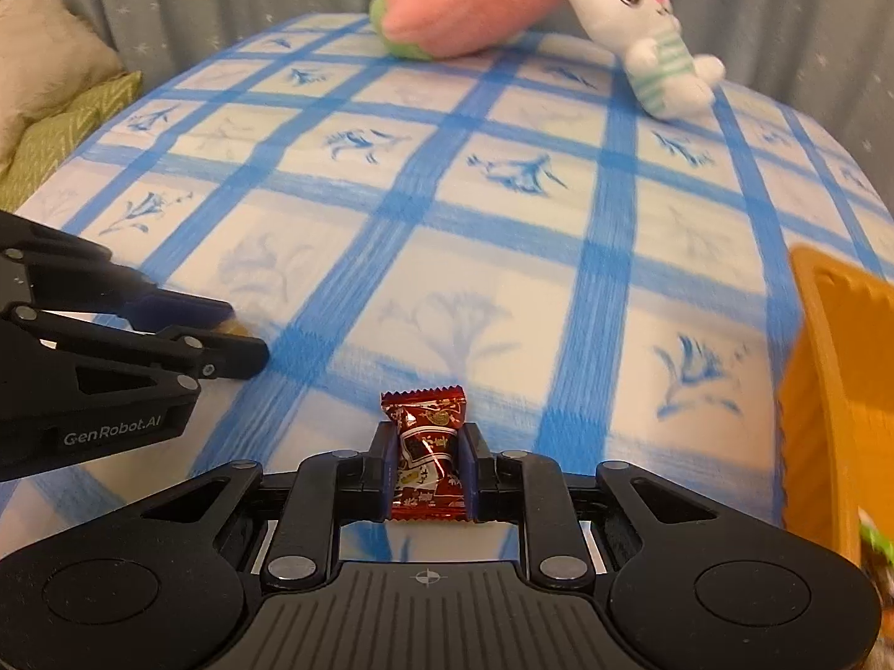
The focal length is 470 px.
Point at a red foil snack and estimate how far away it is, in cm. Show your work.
Position in the image: (429, 418)
Edges: (423, 390), (423, 519)
Apparent span = 519 - 390 = 129 px
Physical span ≈ 4.2 cm
Depth = focal length × physical span / apparent span = 470 × 4.2 / 129 = 15.3 cm
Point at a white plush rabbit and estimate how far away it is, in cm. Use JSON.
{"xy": [622, 7], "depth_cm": 28.1}
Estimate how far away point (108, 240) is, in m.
0.257
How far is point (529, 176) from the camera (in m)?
0.282
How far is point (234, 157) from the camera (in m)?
0.308
